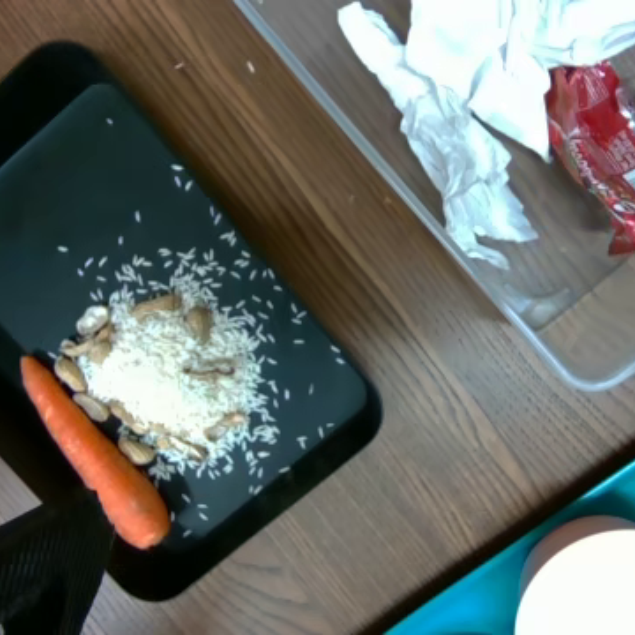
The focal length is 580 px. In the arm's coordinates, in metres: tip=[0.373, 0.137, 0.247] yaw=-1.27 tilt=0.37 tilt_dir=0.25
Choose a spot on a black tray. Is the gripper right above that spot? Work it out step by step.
Black tray: at (36, 179)
Spot straight below the gripper: (371, 337)
Gap right in the image ≈ -0.196 m
Gap up in the image ≈ 0.090 m
Image right, in the arm's axes = (cos(yaw), sin(yaw)) = (cos(-1.27), sin(-1.27)) = (0.296, -0.955)
Image up, in the arm's axes = (-sin(yaw), cos(yaw)) = (0.955, 0.296)
Move = gap right × image right + gap up × image up = -0.196 × (0.296, -0.955) + 0.090 × (0.955, 0.296) = (0.028, 0.214) m
Target = tip + move = (0.373, 0.137) + (0.028, 0.214) = (0.401, 0.351) m
Distance to move = √(0.028² + 0.214²) = 0.216 m
Lined up (within 0.02 m)? 0.216 ≥ 0.02, so no
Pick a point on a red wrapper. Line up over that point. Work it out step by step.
Red wrapper: at (597, 141)
Spot straight below the gripper: (371, 337)
Gap right in the image ≈ 0.120 m
Gap up in the image ≈ 0.111 m
Image right, in the arm's axes = (cos(yaw), sin(yaw)) = (cos(-1.27), sin(-1.27)) = (0.296, -0.955)
Image up, in the arm's axes = (-sin(yaw), cos(yaw)) = (0.955, 0.296)
Move = gap right × image right + gap up × image up = 0.120 × (0.296, -0.955) + 0.111 × (0.955, 0.296) = (0.142, -0.082) m
Target = tip + move = (0.373, 0.137) + (0.142, -0.082) = (0.515, 0.055) m
Distance to move = √(0.142² + (-0.082)²) = 0.164 m
Lined up already (within 0.02 m)? 0.164 ≥ 0.02, so no
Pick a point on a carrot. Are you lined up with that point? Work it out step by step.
Carrot: at (134, 508)
Spot straight below the gripper: (371, 337)
Gap right in the image ≈ -0.135 m
Gap up in the image ≈ -0.097 m
Image right, in the arm's axes = (cos(yaw), sin(yaw)) = (cos(-1.27), sin(-1.27)) = (0.296, -0.955)
Image up, in the arm's axes = (-sin(yaw), cos(yaw)) = (0.955, 0.296)
Move = gap right × image right + gap up × image up = -0.135 × (0.296, -0.955) + (-0.097) × (0.955, 0.296) = (-0.133, 0.100) m
Target = tip + move = (0.373, 0.137) + (-0.133, 0.100) = (0.240, 0.237) m
Distance to move = √((-0.133)² + 0.100²) = 0.166 m
Lined up (within 0.02 m)? 0.166 ≥ 0.02, so no
